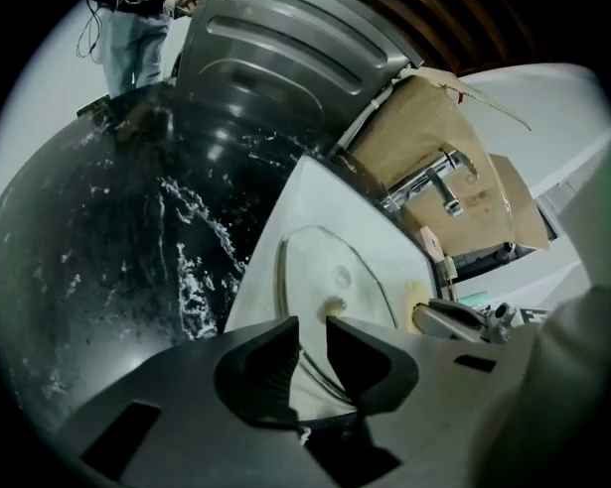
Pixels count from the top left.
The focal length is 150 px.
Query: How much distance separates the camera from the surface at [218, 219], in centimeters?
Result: 9.2 centimeters
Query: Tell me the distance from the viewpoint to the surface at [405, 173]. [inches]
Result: 11.5 inches
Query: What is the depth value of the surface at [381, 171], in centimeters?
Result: 32.5 centimeters
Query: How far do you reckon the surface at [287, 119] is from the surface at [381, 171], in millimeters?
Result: 248 millimeters
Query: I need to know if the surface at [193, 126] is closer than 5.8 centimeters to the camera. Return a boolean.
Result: false
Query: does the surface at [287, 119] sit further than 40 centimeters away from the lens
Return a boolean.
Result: false
